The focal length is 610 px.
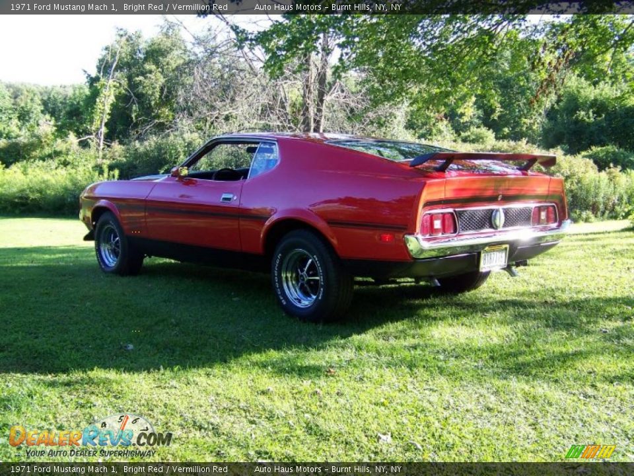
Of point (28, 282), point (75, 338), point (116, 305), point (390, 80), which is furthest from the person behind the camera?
point (390, 80)

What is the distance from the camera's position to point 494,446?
286cm

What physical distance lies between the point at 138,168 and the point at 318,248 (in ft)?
75.5

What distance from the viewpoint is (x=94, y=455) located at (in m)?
2.82

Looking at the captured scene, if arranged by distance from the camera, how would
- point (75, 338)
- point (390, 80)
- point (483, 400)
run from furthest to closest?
1. point (390, 80)
2. point (75, 338)
3. point (483, 400)

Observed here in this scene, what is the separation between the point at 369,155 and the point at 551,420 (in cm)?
244

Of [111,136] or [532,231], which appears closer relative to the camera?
[532,231]

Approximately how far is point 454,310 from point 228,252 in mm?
2168

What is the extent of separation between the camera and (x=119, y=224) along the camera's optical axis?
705 cm

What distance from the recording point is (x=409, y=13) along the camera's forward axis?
9648 millimetres

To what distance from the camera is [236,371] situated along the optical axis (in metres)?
3.87

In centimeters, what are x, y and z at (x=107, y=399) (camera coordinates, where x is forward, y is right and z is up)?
(342, -118, -91)

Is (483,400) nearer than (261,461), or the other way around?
(261,461)

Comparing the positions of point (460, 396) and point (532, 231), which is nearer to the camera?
point (460, 396)

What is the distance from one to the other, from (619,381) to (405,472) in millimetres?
1753

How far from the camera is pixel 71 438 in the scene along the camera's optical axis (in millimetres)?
2967

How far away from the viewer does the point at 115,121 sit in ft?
138

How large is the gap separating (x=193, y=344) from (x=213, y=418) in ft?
4.46

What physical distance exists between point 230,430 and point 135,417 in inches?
21.3

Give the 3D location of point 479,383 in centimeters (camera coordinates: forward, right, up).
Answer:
(364, 97, -87)

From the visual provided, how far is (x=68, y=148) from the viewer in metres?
32.5

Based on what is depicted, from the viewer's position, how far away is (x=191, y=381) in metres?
3.69

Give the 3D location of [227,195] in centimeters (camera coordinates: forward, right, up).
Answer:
(566, -84, 40)
